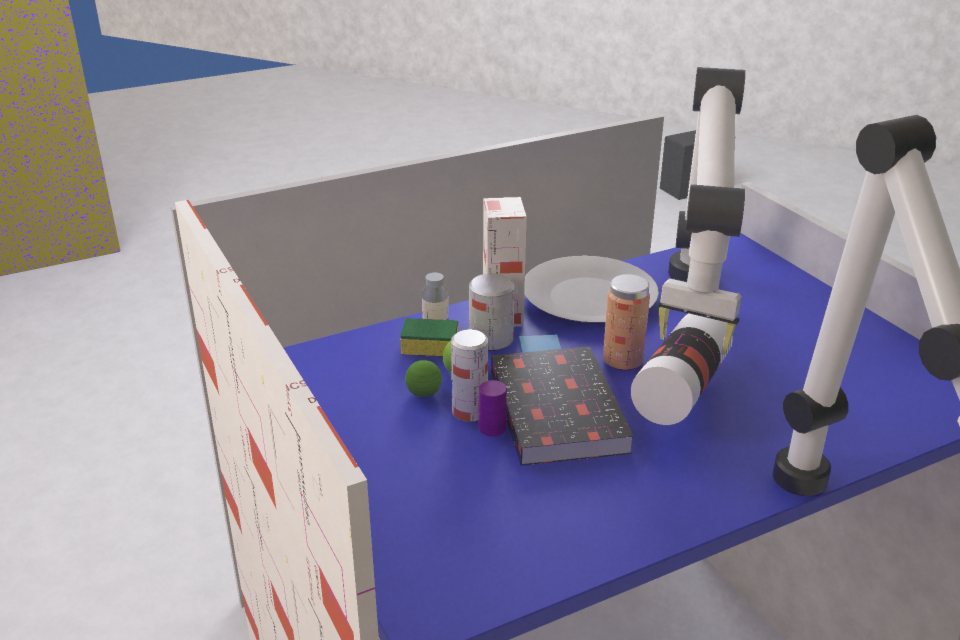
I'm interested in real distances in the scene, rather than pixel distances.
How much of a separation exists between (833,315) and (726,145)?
0.369 m

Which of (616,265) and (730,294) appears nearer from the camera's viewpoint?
(730,294)

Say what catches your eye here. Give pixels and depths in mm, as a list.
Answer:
- bottle [435, 298]: 1656 mm
- can [492, 309]: 1588 mm

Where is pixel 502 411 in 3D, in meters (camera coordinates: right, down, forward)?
(0.032, 0.132, 1.422)

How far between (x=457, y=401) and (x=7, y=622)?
1.424m

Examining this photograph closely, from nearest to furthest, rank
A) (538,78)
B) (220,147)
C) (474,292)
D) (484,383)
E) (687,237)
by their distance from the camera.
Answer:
(484,383), (474,292), (687,237), (220,147), (538,78)

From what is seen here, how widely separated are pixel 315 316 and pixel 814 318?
0.959 m

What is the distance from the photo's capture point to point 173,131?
492.3cm

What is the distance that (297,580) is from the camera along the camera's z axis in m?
1.279

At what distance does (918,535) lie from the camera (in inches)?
69.90

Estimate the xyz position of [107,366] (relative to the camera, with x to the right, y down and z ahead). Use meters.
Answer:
(-1.180, 0.147, 3.133)

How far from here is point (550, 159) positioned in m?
2.094

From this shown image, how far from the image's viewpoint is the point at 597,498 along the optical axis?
1325 millimetres

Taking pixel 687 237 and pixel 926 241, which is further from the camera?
pixel 687 237

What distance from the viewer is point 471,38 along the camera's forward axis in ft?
17.414

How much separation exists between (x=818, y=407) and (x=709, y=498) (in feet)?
0.621

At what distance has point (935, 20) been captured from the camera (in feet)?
14.148

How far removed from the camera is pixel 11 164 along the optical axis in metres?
3.472
